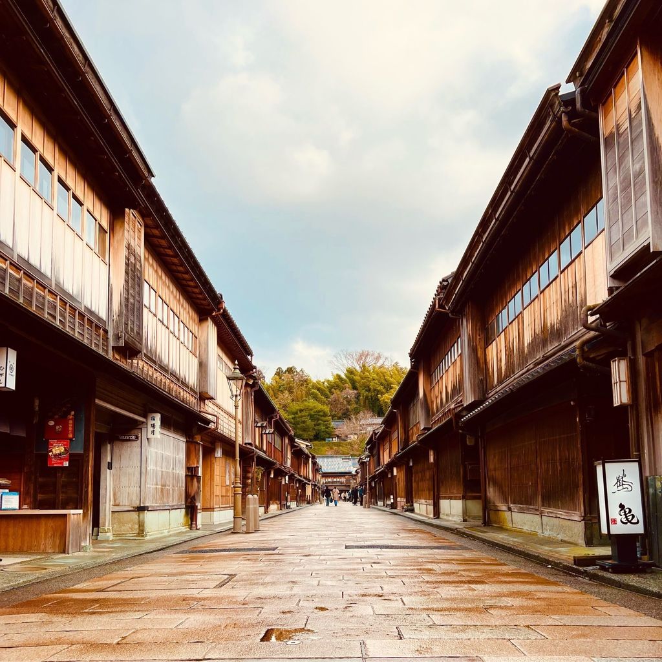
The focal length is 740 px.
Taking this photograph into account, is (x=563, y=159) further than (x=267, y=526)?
No

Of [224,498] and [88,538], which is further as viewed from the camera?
[224,498]

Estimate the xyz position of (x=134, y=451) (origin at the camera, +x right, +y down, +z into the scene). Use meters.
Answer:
(-5.73, 3.50, 21.55)

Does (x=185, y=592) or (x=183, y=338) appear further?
(x=183, y=338)

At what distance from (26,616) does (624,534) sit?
7783mm

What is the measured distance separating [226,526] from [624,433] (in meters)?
18.8

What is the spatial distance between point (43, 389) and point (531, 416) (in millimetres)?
11801

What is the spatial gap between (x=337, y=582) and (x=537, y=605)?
324cm

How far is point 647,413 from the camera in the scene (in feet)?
37.0

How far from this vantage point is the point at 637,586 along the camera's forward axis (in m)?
9.12

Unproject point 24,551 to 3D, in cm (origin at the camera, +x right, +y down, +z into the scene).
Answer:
(-626, 451, 1512)

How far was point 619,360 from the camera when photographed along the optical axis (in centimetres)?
1184

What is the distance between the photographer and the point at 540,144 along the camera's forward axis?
14211mm

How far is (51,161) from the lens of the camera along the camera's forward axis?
1534 centimetres

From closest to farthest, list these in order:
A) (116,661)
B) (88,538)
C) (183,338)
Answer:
(116,661) → (88,538) → (183,338)

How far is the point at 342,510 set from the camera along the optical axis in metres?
59.8

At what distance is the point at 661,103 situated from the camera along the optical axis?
10.5 metres

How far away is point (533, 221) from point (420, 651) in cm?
1381

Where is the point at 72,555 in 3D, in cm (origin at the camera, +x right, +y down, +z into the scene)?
(-532, 461, 1520)

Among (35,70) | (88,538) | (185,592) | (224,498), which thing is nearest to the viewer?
(185,592)

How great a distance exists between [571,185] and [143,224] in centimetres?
1204

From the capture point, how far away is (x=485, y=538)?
61.4ft

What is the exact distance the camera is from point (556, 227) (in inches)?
658
